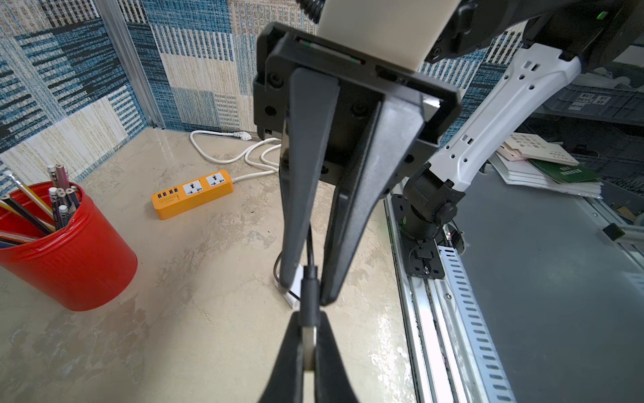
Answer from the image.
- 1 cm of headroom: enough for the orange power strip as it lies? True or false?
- false
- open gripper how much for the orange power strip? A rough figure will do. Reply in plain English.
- Looks like 5 cm.
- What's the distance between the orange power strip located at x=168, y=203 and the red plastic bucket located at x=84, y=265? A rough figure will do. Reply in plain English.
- approx 17 cm
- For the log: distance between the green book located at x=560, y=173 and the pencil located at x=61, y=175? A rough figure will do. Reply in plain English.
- Roughly 104 cm in a straight line.
